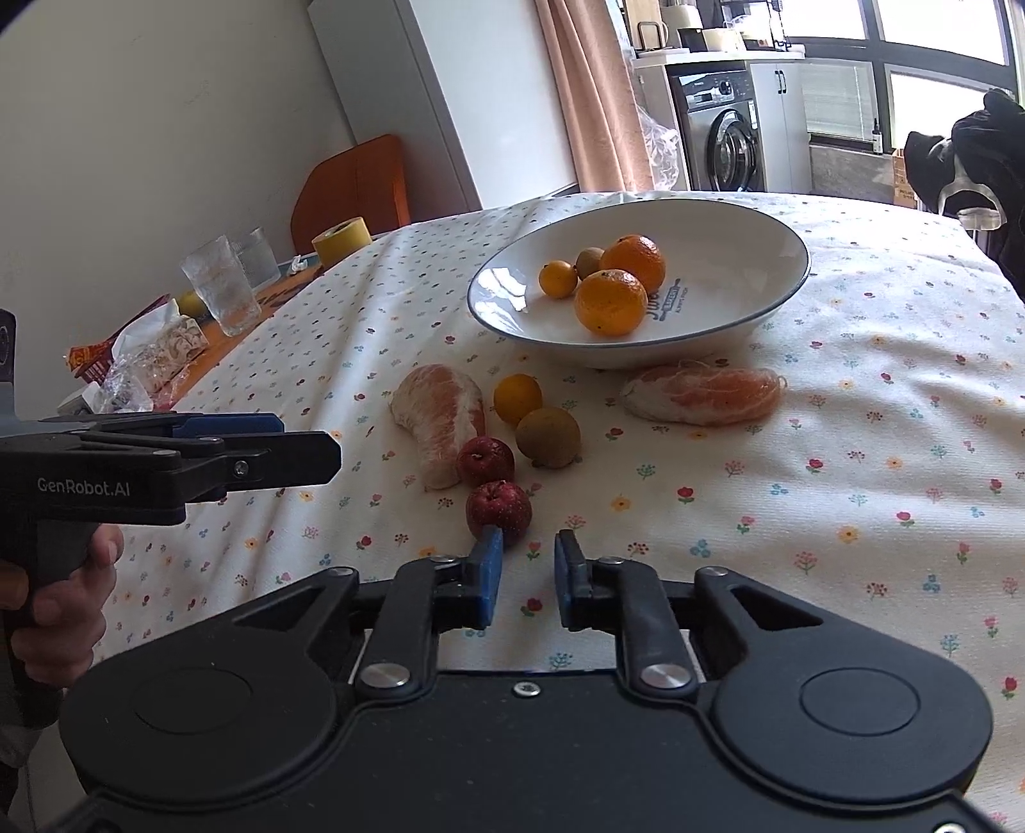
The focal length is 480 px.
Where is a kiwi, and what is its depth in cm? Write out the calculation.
Position in the image: (546, 435)
Edge pixels: (527, 414), (573, 460)
Span in the image = √((573 - 527)² + (460 - 414)²) = 65 px
True span ≈ 2.7 cm
Distance from the camera = focal length × true span / span in the image = 480 × 2.7 / 65 = 19.9 cm
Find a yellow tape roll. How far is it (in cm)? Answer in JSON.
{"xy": [350, 235], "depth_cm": 58.2}
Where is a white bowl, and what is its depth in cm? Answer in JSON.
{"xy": [735, 264], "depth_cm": 27.6}
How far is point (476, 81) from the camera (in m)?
0.89
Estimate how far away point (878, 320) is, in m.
0.21
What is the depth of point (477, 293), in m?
0.28
